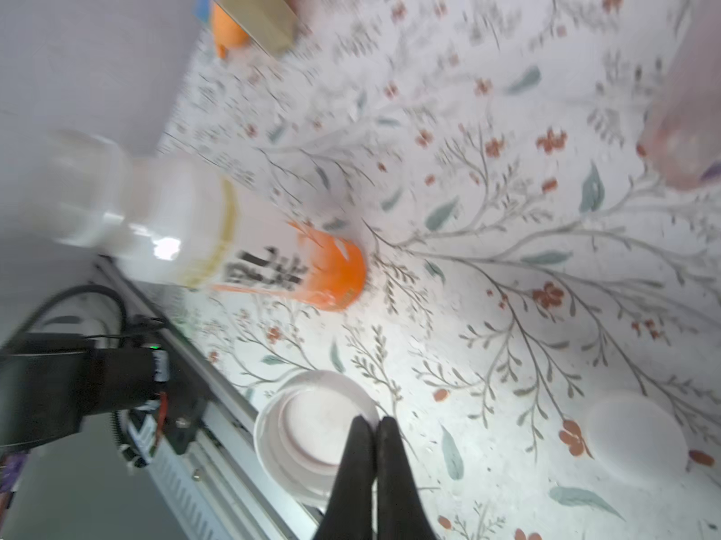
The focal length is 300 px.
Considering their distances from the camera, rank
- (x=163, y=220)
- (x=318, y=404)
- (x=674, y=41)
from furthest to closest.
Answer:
(x=674, y=41), (x=163, y=220), (x=318, y=404)

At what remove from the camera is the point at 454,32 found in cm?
24.7

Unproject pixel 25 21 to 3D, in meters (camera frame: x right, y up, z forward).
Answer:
(-0.449, 0.312, 0.423)

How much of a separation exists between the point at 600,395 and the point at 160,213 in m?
0.229

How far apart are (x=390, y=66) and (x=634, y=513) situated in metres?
0.337

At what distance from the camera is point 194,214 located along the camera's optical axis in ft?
0.423

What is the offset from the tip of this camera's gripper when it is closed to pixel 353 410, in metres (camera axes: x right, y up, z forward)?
(-0.007, 0.008, 0.001)

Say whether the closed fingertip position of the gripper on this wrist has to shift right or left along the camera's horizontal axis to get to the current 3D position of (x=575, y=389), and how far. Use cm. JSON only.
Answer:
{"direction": "right", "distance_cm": 11.6}

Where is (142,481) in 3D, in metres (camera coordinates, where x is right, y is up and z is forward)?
(-0.251, -0.228, 0.366)

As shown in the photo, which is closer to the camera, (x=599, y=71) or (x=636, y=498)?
(x=636, y=498)

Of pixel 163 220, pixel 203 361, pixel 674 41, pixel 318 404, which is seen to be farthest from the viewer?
pixel 203 361

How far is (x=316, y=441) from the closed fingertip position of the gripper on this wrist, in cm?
2.2

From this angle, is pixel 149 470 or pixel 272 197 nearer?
pixel 272 197

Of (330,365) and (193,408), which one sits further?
(193,408)

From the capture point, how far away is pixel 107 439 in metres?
0.425

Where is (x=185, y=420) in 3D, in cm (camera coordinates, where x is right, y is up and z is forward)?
(-18.0, -14.6, 32.6)

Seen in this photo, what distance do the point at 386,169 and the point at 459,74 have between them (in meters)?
0.090

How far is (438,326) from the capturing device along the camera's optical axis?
0.698 feet

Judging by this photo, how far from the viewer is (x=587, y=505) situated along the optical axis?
0.154m

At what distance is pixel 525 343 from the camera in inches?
7.17

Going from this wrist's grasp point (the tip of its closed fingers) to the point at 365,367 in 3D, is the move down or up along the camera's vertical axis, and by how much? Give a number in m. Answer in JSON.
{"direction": "down", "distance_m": 0.022}

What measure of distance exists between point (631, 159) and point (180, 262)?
24.4 centimetres

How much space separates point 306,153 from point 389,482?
30.0cm

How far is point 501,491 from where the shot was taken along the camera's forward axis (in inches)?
6.93

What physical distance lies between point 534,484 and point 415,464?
0.072m

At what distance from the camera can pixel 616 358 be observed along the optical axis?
15.7 centimetres

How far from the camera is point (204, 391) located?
0.329 metres
